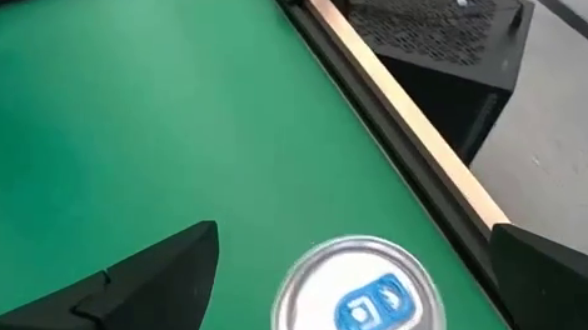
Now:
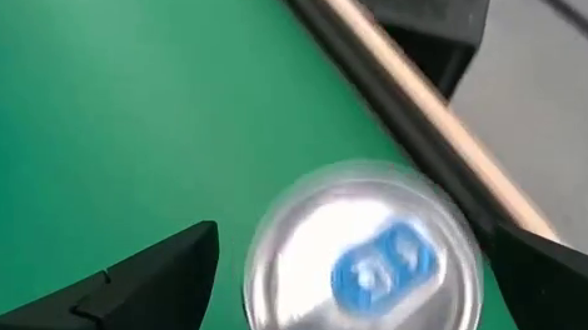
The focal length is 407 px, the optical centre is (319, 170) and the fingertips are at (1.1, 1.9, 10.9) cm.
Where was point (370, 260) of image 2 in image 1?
[363, 300]
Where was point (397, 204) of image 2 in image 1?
[388, 260]
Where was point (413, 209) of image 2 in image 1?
[400, 264]
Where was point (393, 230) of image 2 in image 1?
[382, 279]
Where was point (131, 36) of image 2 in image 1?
[189, 87]
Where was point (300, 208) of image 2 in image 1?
[317, 257]
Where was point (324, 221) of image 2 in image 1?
[333, 270]
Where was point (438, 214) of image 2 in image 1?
[418, 268]
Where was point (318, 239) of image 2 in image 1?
[327, 282]
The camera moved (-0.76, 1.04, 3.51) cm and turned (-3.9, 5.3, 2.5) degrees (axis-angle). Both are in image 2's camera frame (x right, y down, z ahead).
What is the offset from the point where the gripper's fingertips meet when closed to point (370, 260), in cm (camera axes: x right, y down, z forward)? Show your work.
Same point in image 1: (363, 300)
Lens distortion: small
Without the rotation = (363, 300) rotated by (3.9, -5.3, -2.5) degrees = (330, 268)
Disparity in x = 330 - 370 = -40 px
Pixels from centre = 330 - 319 = 11 px
Depth = (focal length * move right - pixels from centre * move ahead) / disparity = (407 * (-0.76) - 11 * 3.51) / (-40) = (-309.32 - 38.61) / (-40) = -347.93 / (-40) = 8.7 cm
Right of the camera = (x - centre x) * depth / focal length = (370 - 319) * 8.7 / 407 = 1.1 cm
Down from the camera = (y - centre y) * depth / focal length = (260 - 170) * 8.7 / 407 = 1.9 cm
From the fingertips = (right, down, depth) - fingertips = (1.1, 1.9, 8.7) - (1.1, 1.9, 10.9) = (0.0, 0.0, -2.2) cm
Would the fingertips close on that exact spot? yes
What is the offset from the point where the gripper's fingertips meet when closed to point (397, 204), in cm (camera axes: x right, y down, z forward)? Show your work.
Same point in image 1: (388, 260)
Lens distortion: small
Without the rotation = (388, 260) rotated by (3.9, -5.3, -2.5) degrees = (352, 228)
Disparity in x = 352 - 397 = -45 px
Pixels from centre = 352 - 319 = 33 px
Depth = (focal length * move right - pixels from centre * move ahead) / disparity = (407 * (-0.76) - 33 * 3.51) / (-45) = (-309.32 - 115.83) / (-45) = -425.15 / (-45) = 9.4 cm
Right of the camera = (x - centre x) * depth / focal length = (397 - 319) * 9.4 / 407 = 1.8 cm
Down from the camera = (y - centre y) * depth / focal length = (204 - 170) * 9.4 / 407 = 0.8 cm
From the fingertips = (right, down, depth) - fingertips = (1.8, 0.8, 9.4) - (1.1, 1.9, 10.9) = (0.7, -1.1, -1.5) cm
Would the fingertips close on that exact spot? maybe
